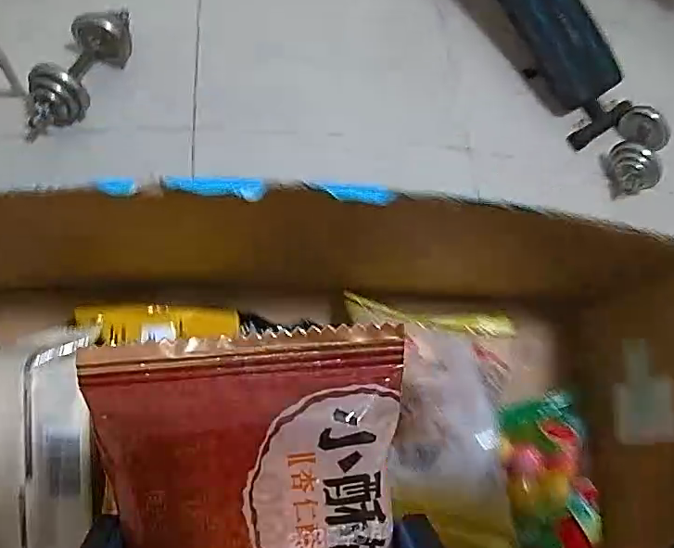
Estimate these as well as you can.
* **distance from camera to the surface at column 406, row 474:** 20.5 centimetres
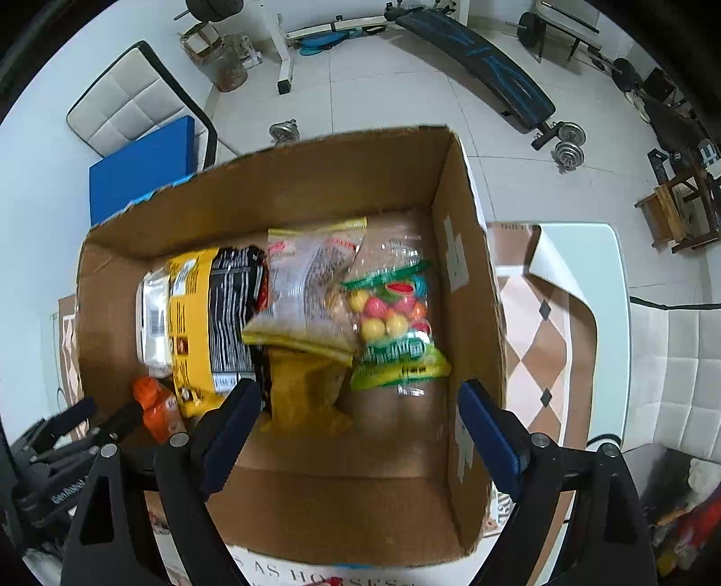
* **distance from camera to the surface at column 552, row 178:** 87.1 centimetres
